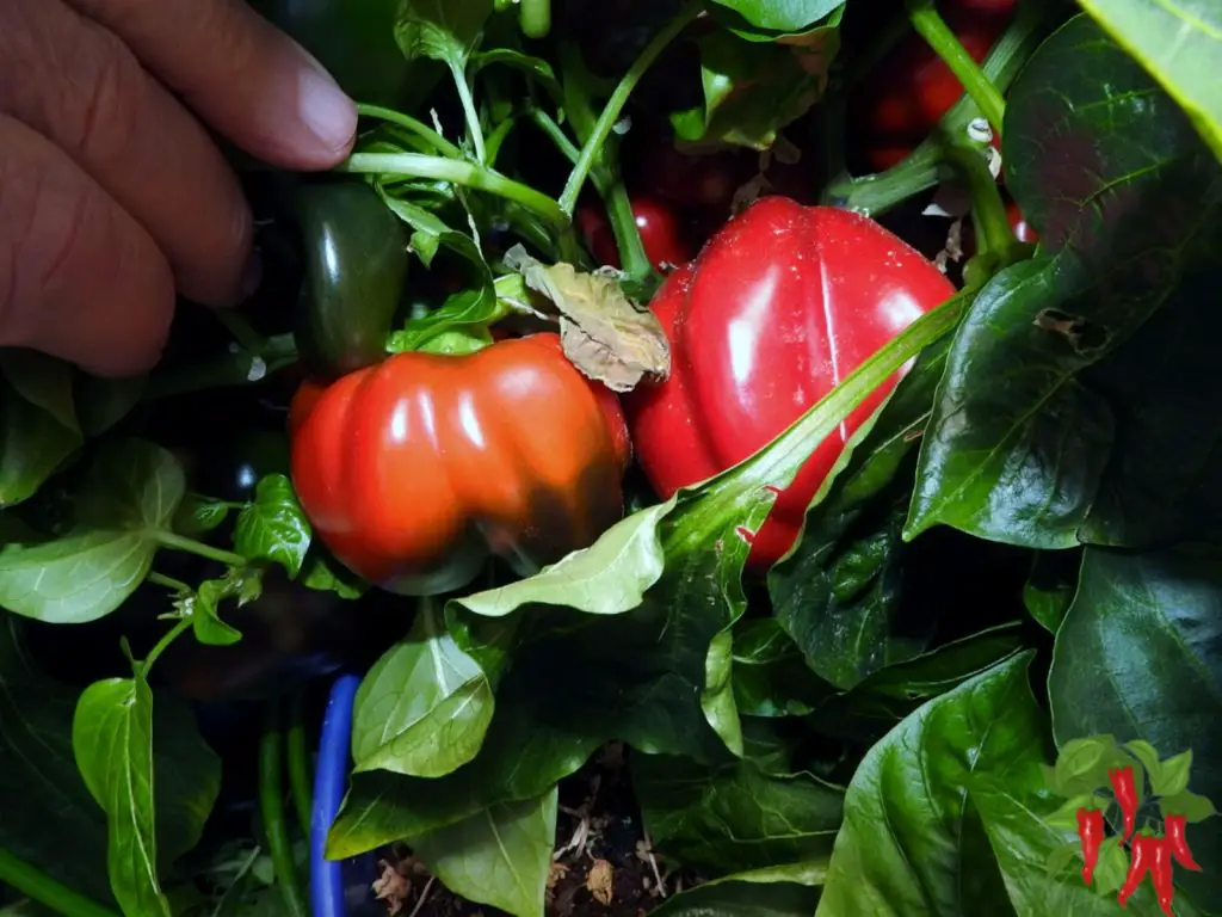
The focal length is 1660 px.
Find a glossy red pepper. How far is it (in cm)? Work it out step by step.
Pixel: (771, 344)
Edge pixels: (665, 494), (863, 219)
Span in the image = sqrt((863 - 665)**2 + (494 - 219)**2) = 339 px
Actual span ~ 5.3 cm
Distance from the camera = focal length * actual span / span in the image = 1660 * 5.3 / 339 = 26.0 cm
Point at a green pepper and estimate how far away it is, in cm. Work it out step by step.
Pixel: (347, 275)
Edge pixels: (340, 375), (352, 180)
Span in the image = sqrt((352 - 340)**2 + (375 - 180)**2) = 195 px
Actual span ~ 3.1 cm
Distance from the camera = focal length * actual span / span in the image = 1660 * 3.1 / 195 = 26.4 cm
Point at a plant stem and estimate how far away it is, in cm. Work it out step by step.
Pixel: (456, 177)
Edge pixels: (353, 153), (566, 214)
Span in the image = sqrt((566 - 353)**2 + (214 - 153)**2) = 222 px
Actual span ~ 3.5 cm
Distance from the camera = focal length * actual span / span in the image = 1660 * 3.5 / 222 = 26.2 cm
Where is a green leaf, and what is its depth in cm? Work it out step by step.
Pixel: (859, 546)
Edge pixels: (826, 677), (929, 348)
Span in the image = sqrt((929 - 826)**2 + (677 - 348)**2) = 345 px
Actual span ~ 5.3 cm
Distance from the camera = focal length * actual span / span in the image = 1660 * 5.3 / 345 = 25.5 cm
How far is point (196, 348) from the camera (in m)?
0.285
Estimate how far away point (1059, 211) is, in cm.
22.5
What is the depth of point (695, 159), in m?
0.285
